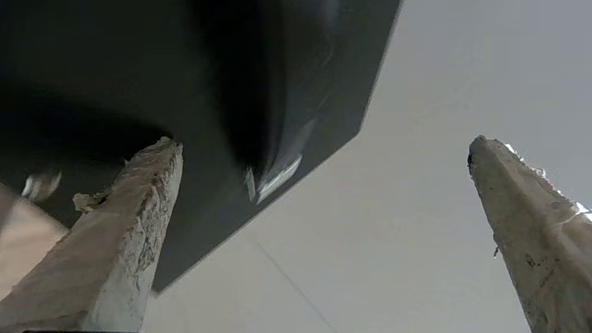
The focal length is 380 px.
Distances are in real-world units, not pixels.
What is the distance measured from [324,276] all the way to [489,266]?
0.548ft

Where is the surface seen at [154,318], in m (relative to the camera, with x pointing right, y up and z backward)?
(-0.199, -0.213, -0.530)

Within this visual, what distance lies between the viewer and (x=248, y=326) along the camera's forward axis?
46.5 centimetres

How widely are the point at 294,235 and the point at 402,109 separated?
181 mm

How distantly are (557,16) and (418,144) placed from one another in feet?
0.504

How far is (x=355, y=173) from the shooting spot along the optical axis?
1.312 feet

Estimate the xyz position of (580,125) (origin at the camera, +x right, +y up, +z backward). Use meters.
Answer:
(0.243, 0.035, -0.325)

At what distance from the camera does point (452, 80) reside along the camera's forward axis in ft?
1.165

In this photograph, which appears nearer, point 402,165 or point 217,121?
point 217,121

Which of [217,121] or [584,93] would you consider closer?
[217,121]

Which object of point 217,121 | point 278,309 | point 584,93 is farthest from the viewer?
point 278,309

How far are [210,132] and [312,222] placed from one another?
0.303 m

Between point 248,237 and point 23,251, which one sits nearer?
point 23,251

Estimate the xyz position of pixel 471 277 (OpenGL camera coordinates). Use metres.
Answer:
(0.169, -0.107, -0.366)

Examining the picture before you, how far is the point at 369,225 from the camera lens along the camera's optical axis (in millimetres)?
398

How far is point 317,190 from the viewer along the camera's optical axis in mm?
419

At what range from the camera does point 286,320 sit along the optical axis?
0.444 metres

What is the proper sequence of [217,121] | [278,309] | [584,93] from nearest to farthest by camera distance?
[217,121]
[584,93]
[278,309]

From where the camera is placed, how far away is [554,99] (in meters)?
0.326

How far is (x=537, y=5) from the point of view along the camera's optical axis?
0.323m

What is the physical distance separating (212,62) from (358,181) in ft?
0.992

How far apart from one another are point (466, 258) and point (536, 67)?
0.601ft

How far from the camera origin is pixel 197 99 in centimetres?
11.9
